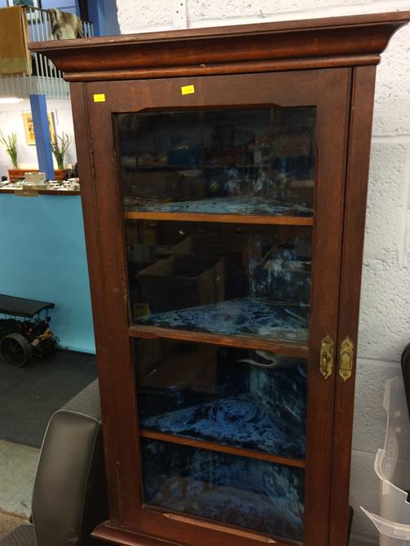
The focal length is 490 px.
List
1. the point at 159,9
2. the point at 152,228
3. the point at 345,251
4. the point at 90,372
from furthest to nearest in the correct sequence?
the point at 90,372 > the point at 159,9 > the point at 152,228 > the point at 345,251

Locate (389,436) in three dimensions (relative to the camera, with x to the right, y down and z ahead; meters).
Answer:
(0.45, 0.40, 1.21)

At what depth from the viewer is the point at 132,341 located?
1.06m

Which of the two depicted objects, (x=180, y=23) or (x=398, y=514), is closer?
(x=398, y=514)

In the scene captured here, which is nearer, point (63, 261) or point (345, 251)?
point (345, 251)

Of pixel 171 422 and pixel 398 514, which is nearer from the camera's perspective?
pixel 398 514

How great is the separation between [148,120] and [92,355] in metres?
3.01

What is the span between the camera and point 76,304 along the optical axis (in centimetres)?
372

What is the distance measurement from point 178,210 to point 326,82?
1.25 feet

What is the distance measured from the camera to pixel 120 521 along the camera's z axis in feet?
3.88

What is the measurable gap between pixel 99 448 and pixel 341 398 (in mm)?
696

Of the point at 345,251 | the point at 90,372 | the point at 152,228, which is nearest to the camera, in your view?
the point at 345,251

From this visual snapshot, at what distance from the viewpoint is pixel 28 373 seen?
3.43 m

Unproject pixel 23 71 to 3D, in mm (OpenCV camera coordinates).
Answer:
(-1679, -1862, 4633)

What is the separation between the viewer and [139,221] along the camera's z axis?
103cm

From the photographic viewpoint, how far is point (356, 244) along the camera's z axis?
0.87m

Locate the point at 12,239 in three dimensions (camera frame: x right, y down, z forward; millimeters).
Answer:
(-1475, -258, 3809)

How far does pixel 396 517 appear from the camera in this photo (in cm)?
97

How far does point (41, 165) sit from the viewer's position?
715cm

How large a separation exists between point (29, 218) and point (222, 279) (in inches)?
117

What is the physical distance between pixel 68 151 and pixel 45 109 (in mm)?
1892

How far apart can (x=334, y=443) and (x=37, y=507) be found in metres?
0.87

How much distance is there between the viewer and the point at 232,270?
108 centimetres
